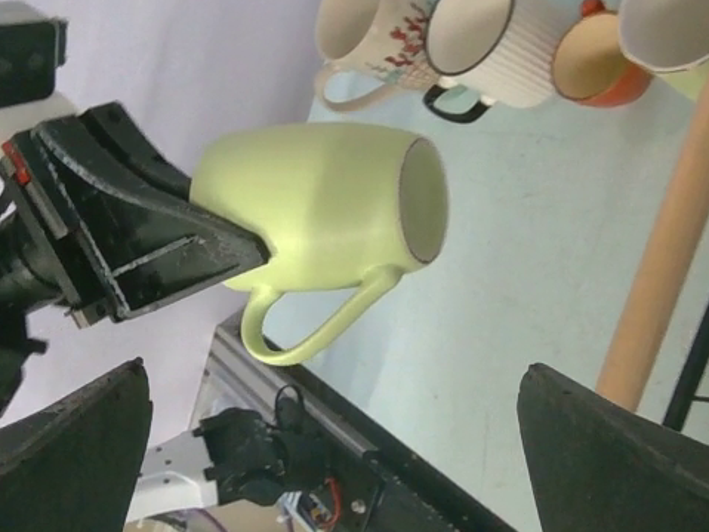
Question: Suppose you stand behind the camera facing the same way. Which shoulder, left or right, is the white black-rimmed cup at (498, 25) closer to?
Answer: right

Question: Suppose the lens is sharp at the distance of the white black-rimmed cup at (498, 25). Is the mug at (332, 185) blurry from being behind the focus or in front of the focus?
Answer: in front of the focus

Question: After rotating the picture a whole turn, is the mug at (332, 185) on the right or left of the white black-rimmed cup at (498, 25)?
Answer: left

